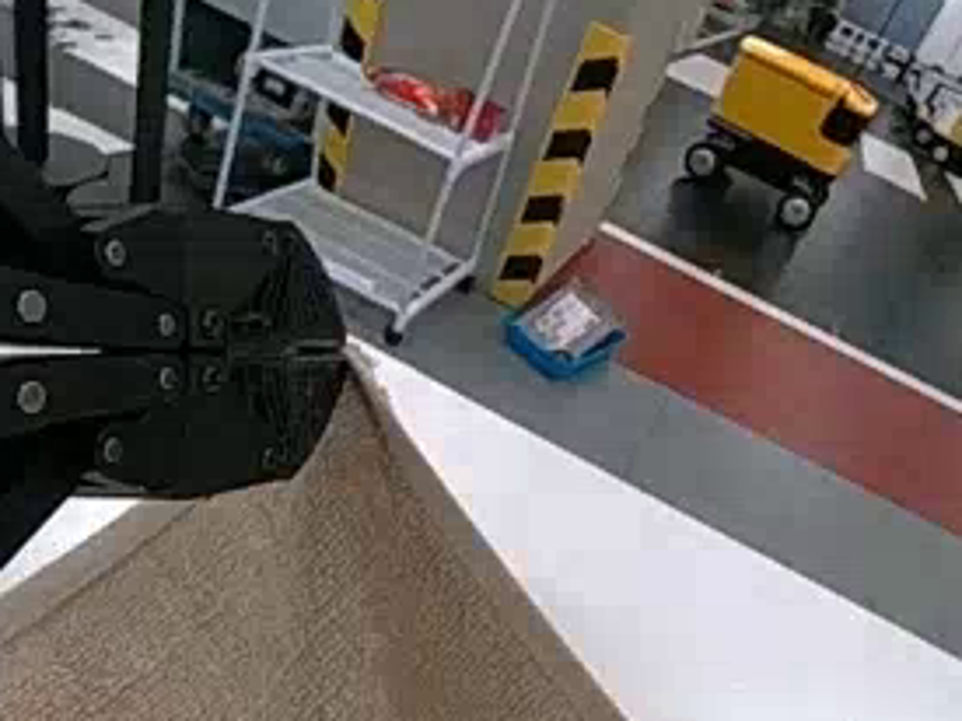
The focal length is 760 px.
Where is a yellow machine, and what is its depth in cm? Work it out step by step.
Location: (792, 113)
Edges: (719, 104), (844, 168)
Span in the image = √((844 − 719)² + (168 − 104)²) = 140 px
Actual span ≈ 68.7 cm
Distance from the camera = focal length × actual span ÷ span in the image = 760 × 68.7 ÷ 140 = 372.9 cm
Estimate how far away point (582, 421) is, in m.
1.874
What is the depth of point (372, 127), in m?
2.080
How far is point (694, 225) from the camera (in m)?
3.408
